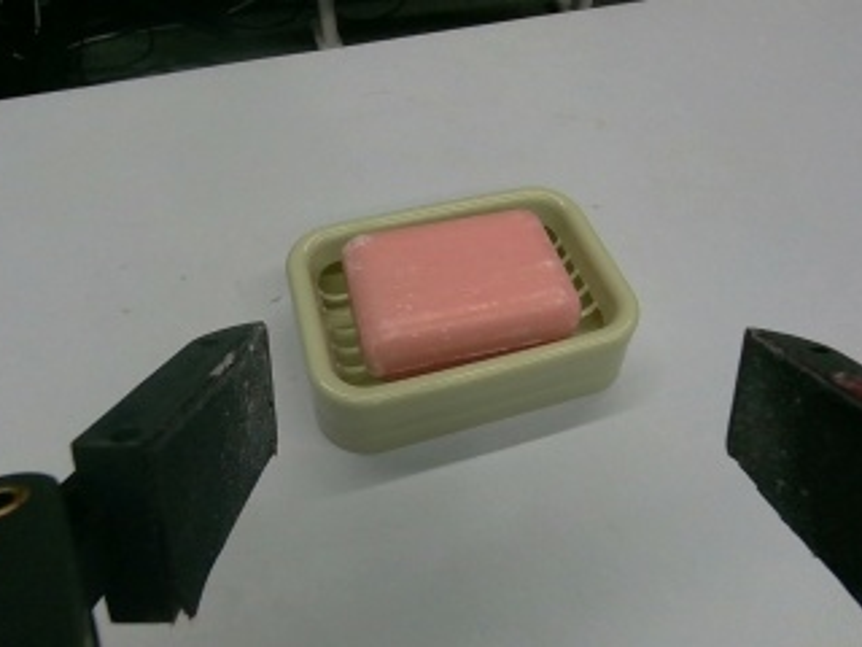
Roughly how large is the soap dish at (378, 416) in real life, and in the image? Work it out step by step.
Actual span ≈ 11.9 cm
Opposite edges: (305, 349), (624, 280)
Apparent span = √((624 − 305)² + (349 − 280)²) = 326 px
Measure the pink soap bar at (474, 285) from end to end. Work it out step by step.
Actual span ≈ 7.4 cm
Opposite edges: (353, 312), (561, 267)
Apparent span = √((561 − 353)² + (312 − 267)²) = 213 px
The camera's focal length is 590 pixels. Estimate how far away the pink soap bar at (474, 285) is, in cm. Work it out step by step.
Distance = focal length × actual span / apparent span = 590 × 7.4 / 213 = 20.5 cm
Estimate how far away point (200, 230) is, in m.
0.27
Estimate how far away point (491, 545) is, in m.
0.19
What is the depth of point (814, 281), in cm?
26.7
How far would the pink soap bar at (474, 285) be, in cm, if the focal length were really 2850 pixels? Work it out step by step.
Distance = focal length × actual span / apparent span = 2850 × 7.4 / 213 = 99.0 cm
